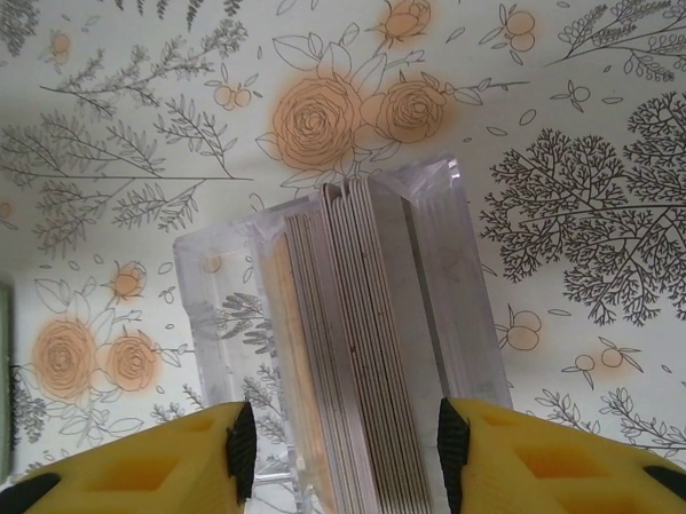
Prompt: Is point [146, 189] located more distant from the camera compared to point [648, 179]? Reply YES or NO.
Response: YES

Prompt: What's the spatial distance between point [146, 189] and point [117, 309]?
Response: about 6.0cm

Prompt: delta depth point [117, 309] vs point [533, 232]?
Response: about 4.9cm

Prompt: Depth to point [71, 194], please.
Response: about 22.7cm

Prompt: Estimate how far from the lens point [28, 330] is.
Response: about 23.2cm

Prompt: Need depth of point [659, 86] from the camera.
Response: about 15.8cm

